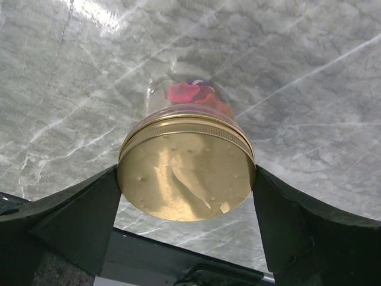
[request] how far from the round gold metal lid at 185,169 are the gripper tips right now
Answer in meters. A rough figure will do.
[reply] roughly 0.02 m
